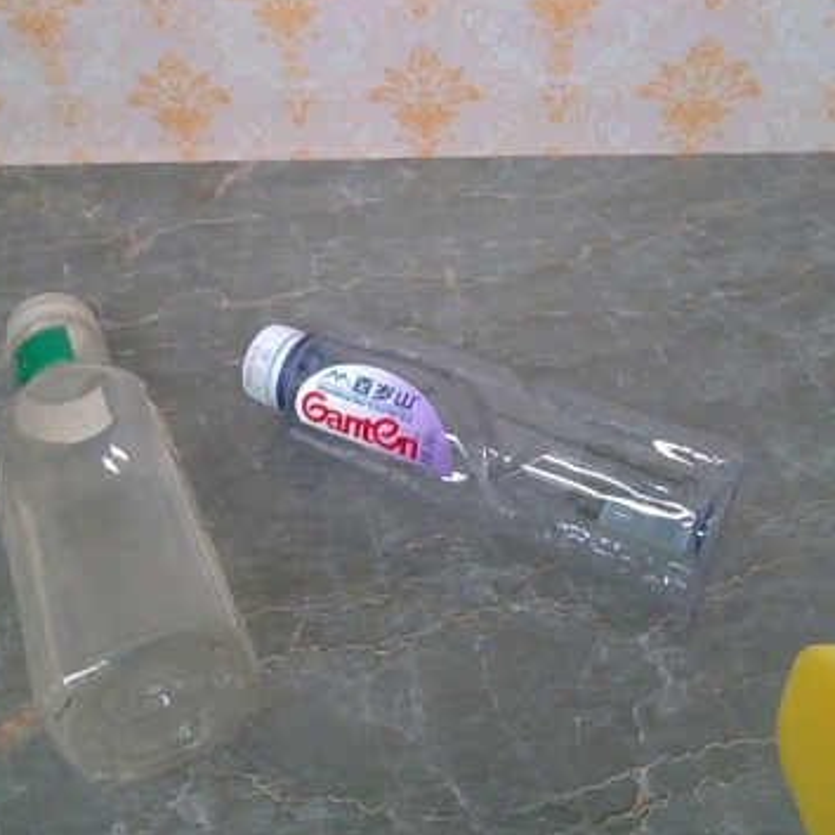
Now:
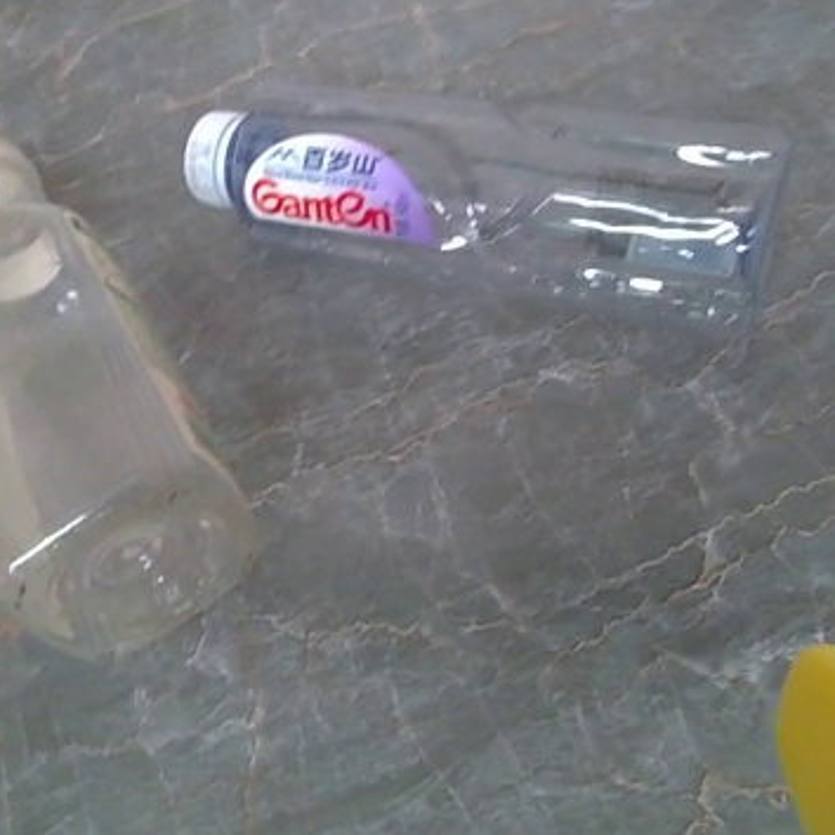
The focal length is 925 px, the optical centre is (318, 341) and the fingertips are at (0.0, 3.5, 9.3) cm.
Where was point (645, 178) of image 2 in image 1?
[624, 457]
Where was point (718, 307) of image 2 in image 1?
[671, 577]
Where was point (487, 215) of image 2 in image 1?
[495, 460]
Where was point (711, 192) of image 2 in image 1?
[676, 481]
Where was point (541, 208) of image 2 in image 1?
[533, 463]
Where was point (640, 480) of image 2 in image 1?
[590, 712]
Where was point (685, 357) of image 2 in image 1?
[638, 614]
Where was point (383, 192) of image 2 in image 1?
[416, 425]
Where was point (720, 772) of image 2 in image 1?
out of view
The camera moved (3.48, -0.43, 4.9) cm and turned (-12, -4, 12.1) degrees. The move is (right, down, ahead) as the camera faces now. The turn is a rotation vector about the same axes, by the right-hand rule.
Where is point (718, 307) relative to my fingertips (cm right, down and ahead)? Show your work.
In image 1: (671, 577)
Lens distortion: small
With the camera's turn undone = (671, 577) rotated by (12, 4, -12.1) degrees = (760, 298)
Disparity in x = 760 − 718 = 42 px
Pixels from centre = 760 − 318 = 442 px
Depth = (focal length × move right − pixels from centre × move ahead) ÷ disparity = (925 × 3.48 − 442 × 4.9) ÷ 42 = (3219 − 2165.8) ÷ 42 = 1053.2 ÷ 42 = 25.1 cm
Right of the camera = (x − centre x) × depth ÷ focal length = (718 − 318) × 25.1 ÷ 925 = 10.9 cm
Down from the camera = (y − centre y) × depth ÷ focal length = (307 − 341) × 25.1 ÷ 925 = -0.9 cm
From the fingertips = (right, down, depth) − fingertips = (10.9, -0.9, 25.1) − (0.0, 3.5, 9.3) = (10.9, -4.4, 15.8) cm
Would closing now pinch that exact spot? no
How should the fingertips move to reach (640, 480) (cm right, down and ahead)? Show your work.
In image 1: (590, 712)
Lens distortion: small
With the camera's turn undone = (590, 712) rotated by (12, 4, -12.1) degrees = (696, 441)
Disparity in x = 696 − 640 = 56 px
Pixels from centre = 696 − 318 = 378 px
Depth = (focal length × move right − pixels from centre × move ahead) ÷ disparity = (925 × 3.48 − 378 × 4.9) ÷ 56 = (3219 − 1852.2) ÷ 56 = 1366.8 ÷ 56 = 24.4 cm
Right of the camera = (x − centre x) × depth ÷ focal length = (640 − 318) × 24.4 ÷ 925 = 8.5 cm
Down from the camera = (y − centre y) × depth ÷ focal length = (480 − 341) × 24.4 ÷ 925 = 3.7 cm
From the fingertips = (right, down, depth) − fingertips = (8.5, 3.7, 24.4) − (0.0, 3.5, 9.3) = (8.5, 0.2, 15.1) cm
Would closing now pinch that exact spot? no
